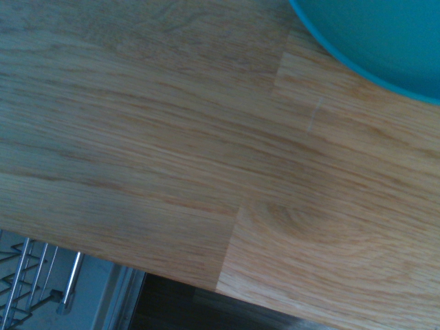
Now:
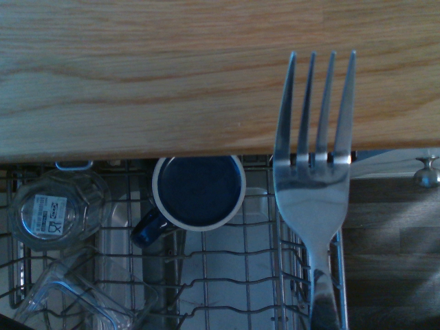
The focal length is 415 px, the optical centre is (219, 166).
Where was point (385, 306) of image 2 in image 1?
out of view
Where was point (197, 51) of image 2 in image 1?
out of view
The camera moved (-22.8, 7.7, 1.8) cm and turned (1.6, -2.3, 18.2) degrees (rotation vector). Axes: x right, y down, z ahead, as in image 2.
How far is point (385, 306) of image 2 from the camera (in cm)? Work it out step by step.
In image 1: out of view, so can't triangulate
Estimated depth ≈ 88.6 cm
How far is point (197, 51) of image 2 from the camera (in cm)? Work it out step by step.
In image 1: out of view, so can't triangulate
Estimated depth ≈ 20.8 cm
